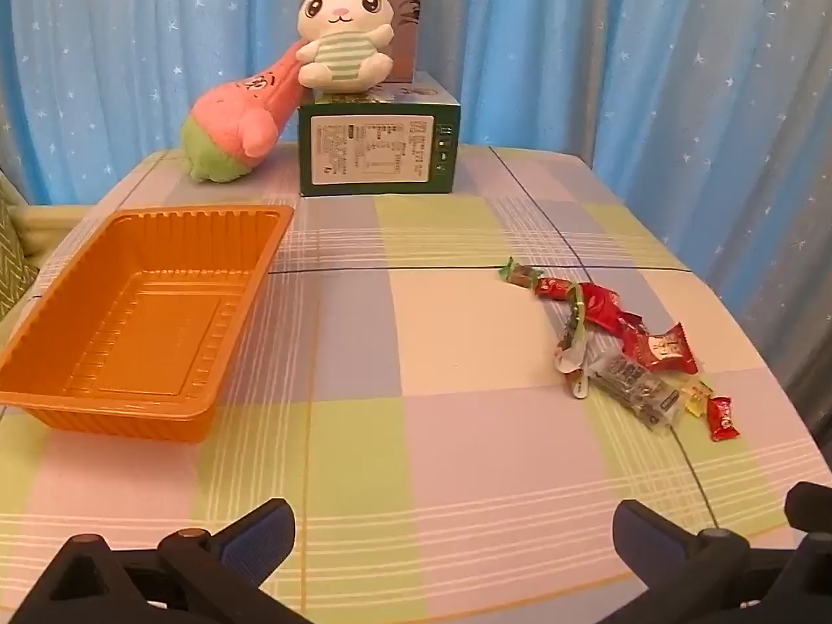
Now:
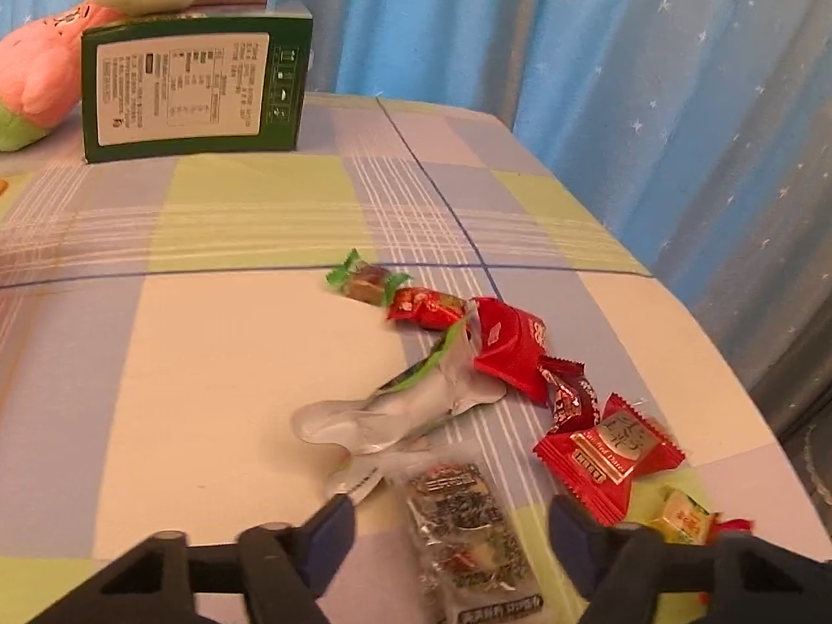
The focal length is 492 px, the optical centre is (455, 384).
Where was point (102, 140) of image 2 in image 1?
[315, 181]
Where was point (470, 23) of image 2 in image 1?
[553, 84]
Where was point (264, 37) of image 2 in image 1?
[430, 118]
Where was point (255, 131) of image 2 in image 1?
[425, 179]
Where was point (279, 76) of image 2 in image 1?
[440, 144]
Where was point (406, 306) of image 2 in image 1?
[544, 287]
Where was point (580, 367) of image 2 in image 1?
[639, 318]
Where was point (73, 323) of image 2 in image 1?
[350, 293]
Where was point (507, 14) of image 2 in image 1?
[580, 78]
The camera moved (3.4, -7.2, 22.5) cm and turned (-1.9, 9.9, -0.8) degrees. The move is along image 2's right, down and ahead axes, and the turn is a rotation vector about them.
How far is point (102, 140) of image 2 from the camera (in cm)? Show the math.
Same point in image 1: (315, 181)
Lens distortion: too large to triangulate
Depth ≈ 30.7 cm
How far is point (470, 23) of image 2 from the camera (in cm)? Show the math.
Same point in image 1: (553, 84)
Lens distortion: too large to triangulate
Depth ≈ 57.5 cm
